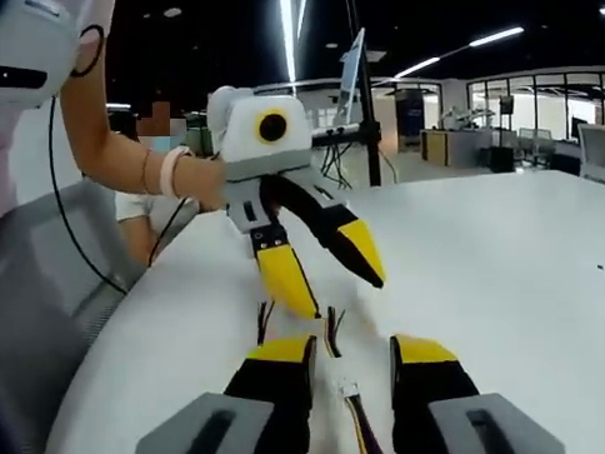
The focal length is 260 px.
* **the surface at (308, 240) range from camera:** 389 millimeters
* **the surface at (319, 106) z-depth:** 5843 millimeters
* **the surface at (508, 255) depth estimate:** 244 millimeters
